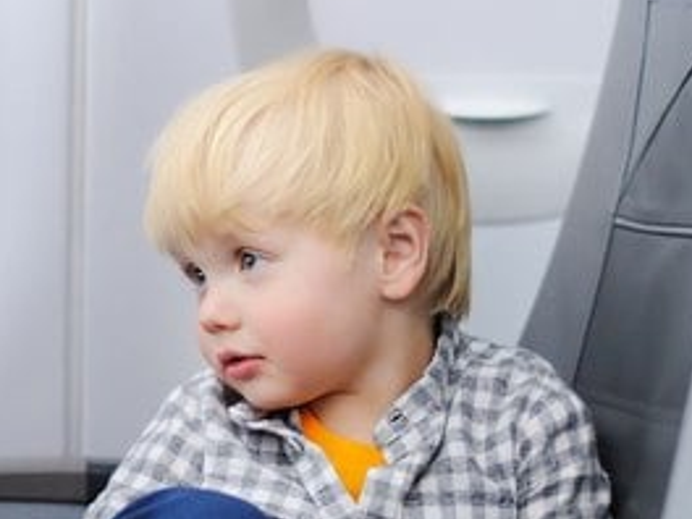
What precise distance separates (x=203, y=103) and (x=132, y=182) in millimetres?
353

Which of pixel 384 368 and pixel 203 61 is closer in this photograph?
pixel 384 368

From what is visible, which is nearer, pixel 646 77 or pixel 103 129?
pixel 646 77

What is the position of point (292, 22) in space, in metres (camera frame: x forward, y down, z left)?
(1.91, -0.22, 0.05)

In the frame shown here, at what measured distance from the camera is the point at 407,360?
1560 millimetres

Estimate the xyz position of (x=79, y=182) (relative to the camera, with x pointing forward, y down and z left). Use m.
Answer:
(1.88, -0.07, 0.24)

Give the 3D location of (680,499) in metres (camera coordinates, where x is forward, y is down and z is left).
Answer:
(1.03, 0.12, -0.16)

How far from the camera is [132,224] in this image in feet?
6.17

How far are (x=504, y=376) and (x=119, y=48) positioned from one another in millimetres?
548

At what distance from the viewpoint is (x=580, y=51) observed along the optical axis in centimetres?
195

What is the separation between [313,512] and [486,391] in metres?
0.16

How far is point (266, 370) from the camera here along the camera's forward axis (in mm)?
1493

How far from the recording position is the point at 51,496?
1.75 m

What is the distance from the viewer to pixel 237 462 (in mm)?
1507

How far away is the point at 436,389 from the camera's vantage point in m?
1.52

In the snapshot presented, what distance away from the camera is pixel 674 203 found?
1427mm

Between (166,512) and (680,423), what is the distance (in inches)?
13.7

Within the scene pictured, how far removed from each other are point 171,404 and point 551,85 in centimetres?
56

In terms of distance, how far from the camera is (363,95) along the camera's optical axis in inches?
60.1

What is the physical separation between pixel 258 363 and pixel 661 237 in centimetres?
30
